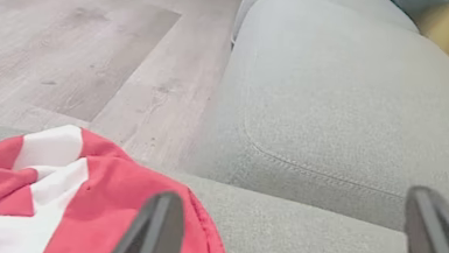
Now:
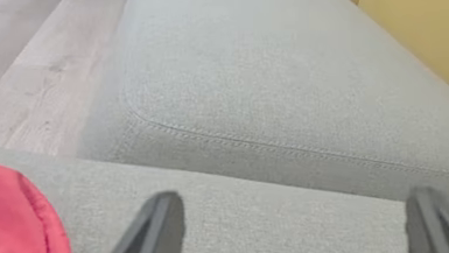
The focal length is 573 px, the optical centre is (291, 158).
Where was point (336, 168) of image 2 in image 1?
hidden
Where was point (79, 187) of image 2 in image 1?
[218, 205]
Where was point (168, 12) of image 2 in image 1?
[283, 53]
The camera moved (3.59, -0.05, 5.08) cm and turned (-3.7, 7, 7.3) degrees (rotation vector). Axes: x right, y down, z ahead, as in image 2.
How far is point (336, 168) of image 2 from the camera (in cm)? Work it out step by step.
Same point in image 1: hidden, so can't triangulate
Depth by eye ≈ 62.5 cm
